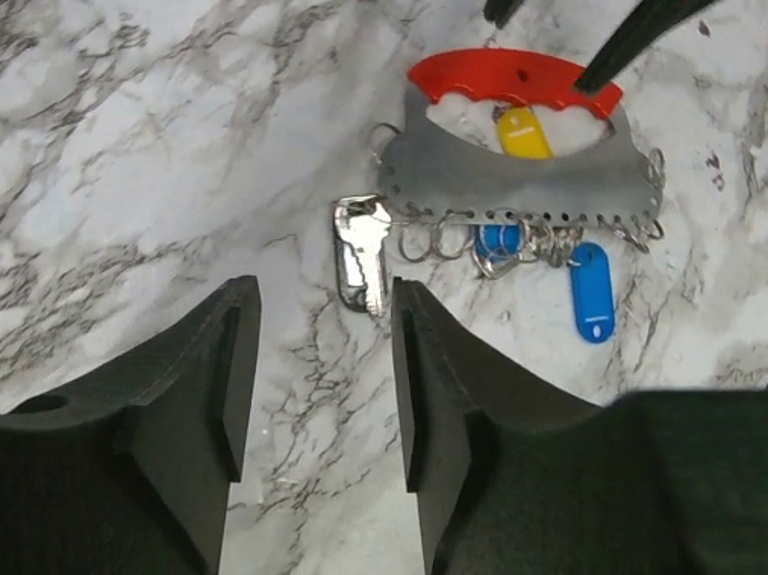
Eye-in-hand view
(1) To bring the silver key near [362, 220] to the blue tag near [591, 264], is the motion to the right or to the left in the image?
A) left
B) right
Solution: B
(2) in the photo, does the blue tag have to go down or up to get to the red grip?
A) down
B) up
Solution: B
(3) To reach the red grip, does the silver key need to go left or right, judging by the image?
A) left
B) right
Solution: B
